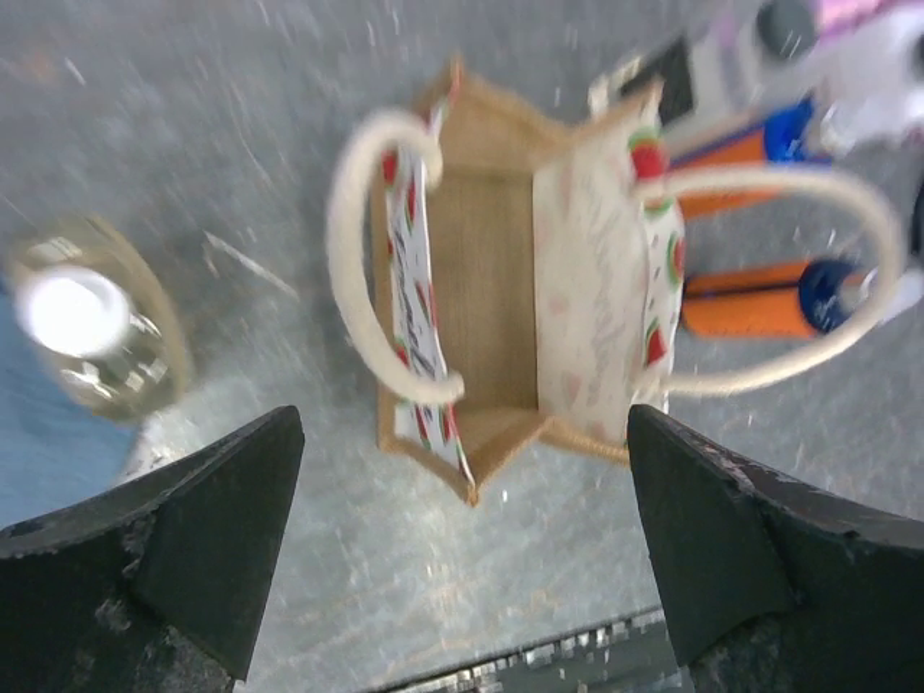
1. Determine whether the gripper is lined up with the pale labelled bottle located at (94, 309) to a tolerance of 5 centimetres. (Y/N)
N
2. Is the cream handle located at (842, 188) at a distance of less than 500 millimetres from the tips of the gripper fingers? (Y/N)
Y
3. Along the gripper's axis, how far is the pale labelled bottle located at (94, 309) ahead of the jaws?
52 millimetres
